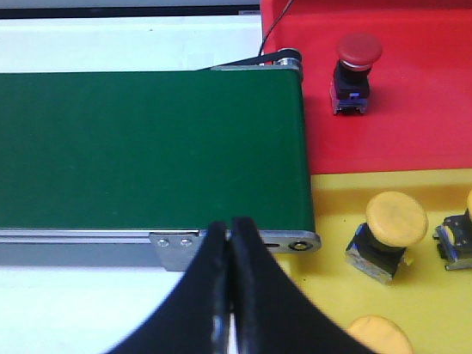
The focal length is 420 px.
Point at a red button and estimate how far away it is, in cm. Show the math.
Pixel: (358, 49)
Edges: (336, 49), (382, 49)
Size in pixels = 382 - 336 = 46 px
Actual size ≈ 3.7 cm
Depth = focal length × actual size / size in pixels = 420 × 3.7 / 46 = 33.8 cm
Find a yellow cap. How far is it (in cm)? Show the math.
Pixel: (396, 218)
Edges: (366, 219), (426, 219)
Size in pixels = 426 - 366 = 60 px
Actual size ≈ 3.6 cm
Depth = focal length × actual size / size in pixels = 420 × 3.6 / 60 = 25.2 cm
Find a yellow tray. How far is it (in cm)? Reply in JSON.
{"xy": [450, 311], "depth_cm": 30.3}
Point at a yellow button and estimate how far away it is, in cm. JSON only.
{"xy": [376, 332], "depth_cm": 23.2}
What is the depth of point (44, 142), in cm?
33.0
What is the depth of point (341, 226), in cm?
34.7
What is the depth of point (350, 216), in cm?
35.0
